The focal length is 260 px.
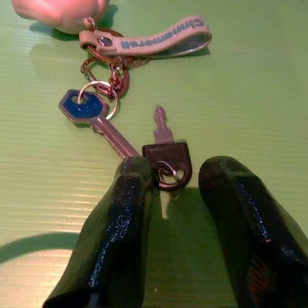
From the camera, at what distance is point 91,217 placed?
0.251 ft

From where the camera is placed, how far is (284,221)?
63 mm

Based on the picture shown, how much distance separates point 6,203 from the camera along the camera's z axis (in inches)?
4.11

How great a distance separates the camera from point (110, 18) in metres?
0.162

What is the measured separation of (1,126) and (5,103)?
0.014 meters

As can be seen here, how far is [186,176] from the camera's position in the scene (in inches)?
4.29

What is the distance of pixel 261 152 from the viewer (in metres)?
0.124

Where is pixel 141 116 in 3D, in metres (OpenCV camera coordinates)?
(-0.006, -0.018, 0.128)

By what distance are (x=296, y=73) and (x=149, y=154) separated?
0.358 ft

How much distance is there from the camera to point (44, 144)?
118mm

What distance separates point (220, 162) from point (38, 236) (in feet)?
0.249

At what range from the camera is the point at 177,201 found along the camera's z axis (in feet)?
0.357

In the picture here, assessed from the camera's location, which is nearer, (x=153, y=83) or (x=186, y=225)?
(x=186, y=225)

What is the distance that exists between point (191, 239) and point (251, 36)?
0.451 feet

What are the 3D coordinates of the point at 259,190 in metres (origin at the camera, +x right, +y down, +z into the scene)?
(0.030, 0.010, 0.073)

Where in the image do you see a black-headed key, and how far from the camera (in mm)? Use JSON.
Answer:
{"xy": [166, 157], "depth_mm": 112}

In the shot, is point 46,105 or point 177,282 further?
point 46,105

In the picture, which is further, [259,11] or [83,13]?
[259,11]
